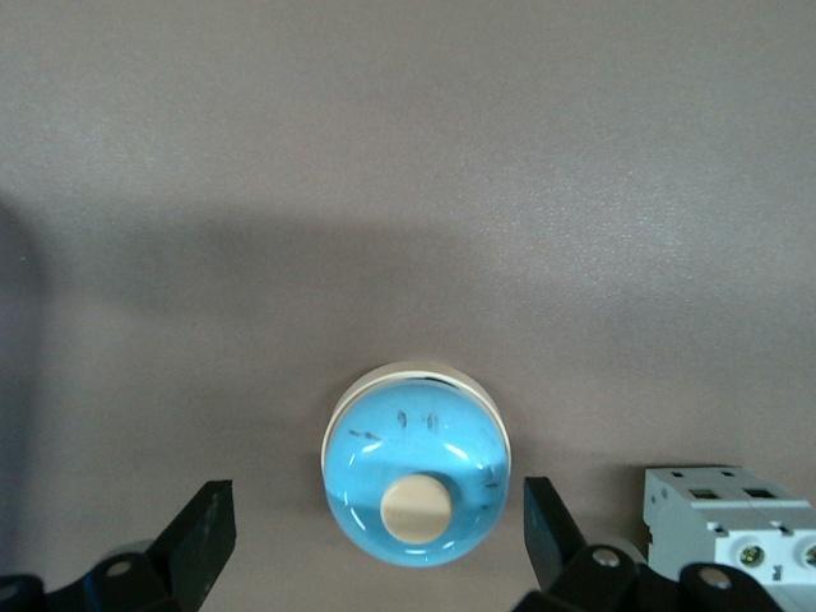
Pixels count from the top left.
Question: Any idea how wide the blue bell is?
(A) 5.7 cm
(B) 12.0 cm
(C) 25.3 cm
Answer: (A)

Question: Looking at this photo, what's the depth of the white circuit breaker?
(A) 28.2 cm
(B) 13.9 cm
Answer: (B)

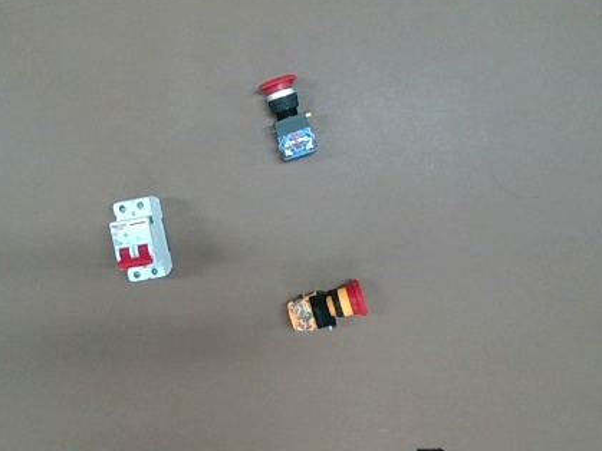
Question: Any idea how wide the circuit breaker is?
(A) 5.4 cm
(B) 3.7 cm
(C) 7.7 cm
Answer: (A)

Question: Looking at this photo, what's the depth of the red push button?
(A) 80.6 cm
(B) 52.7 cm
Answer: (B)

